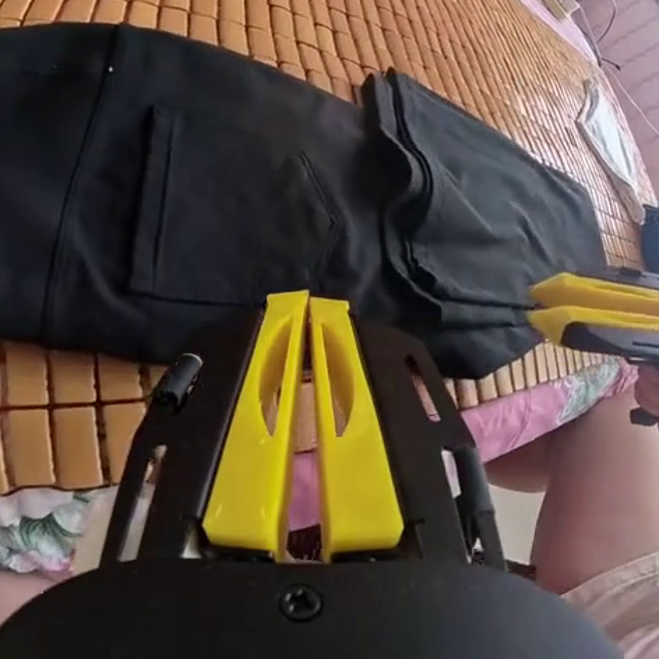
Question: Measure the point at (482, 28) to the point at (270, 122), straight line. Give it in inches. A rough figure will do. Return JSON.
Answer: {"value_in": 21}

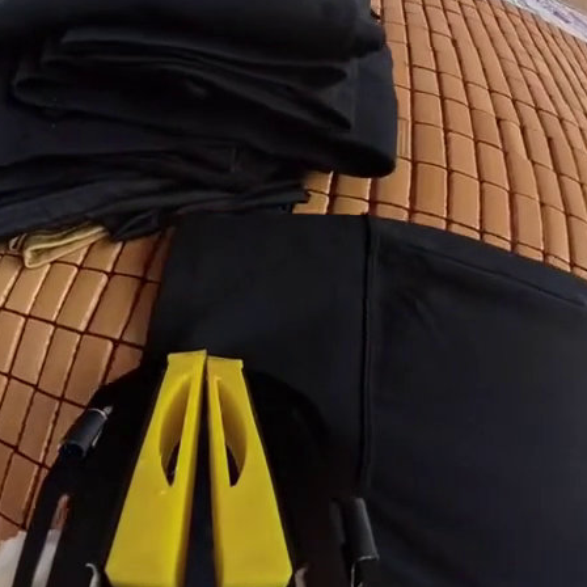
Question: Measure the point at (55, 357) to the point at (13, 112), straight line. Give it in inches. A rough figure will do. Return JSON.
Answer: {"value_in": 6}

